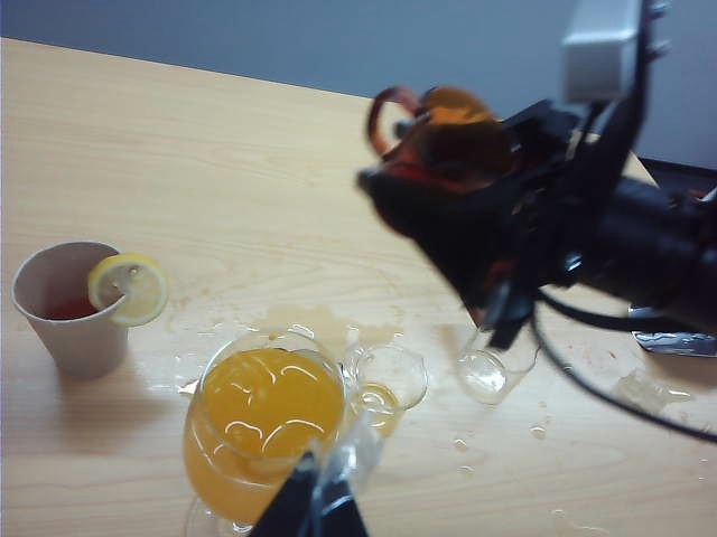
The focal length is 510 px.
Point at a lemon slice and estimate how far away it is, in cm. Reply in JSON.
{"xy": [132, 276], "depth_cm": 35.9}
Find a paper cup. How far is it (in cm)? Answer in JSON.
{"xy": [85, 344], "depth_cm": 36.2}
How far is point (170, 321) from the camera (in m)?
0.46
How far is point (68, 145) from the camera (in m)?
0.57
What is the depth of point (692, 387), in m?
0.57
